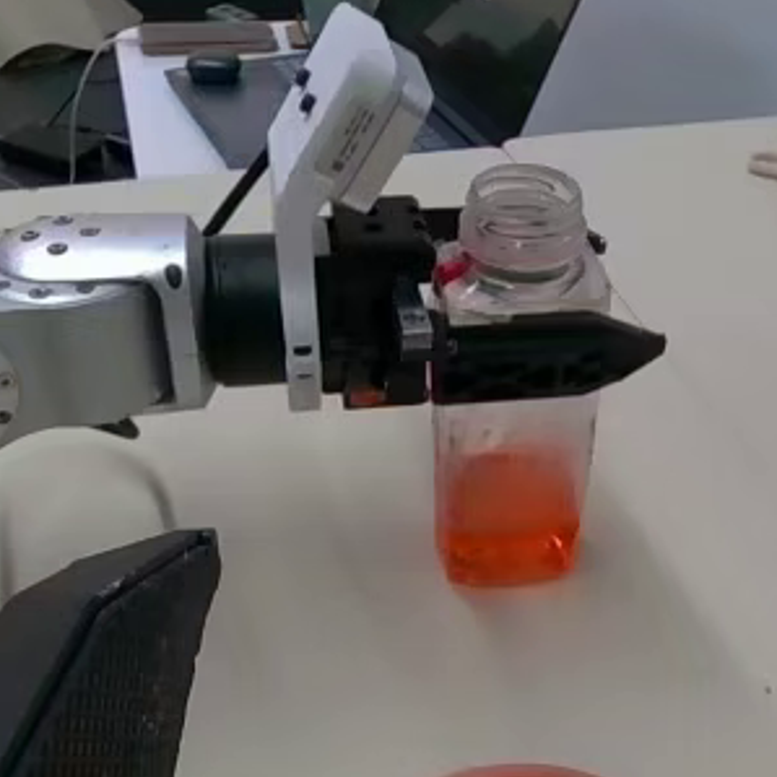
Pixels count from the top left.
<question>Let's figure out how wide the little orange-red drink at 505,526 is.
(a) 2.5 cm
(b) 5.1 cm</question>
<answer>(b)</answer>
<question>Give me the depth of the uncapped bottle at 518,414.
(a) 33.3 cm
(b) 49.9 cm</question>
<answer>(a)</answer>
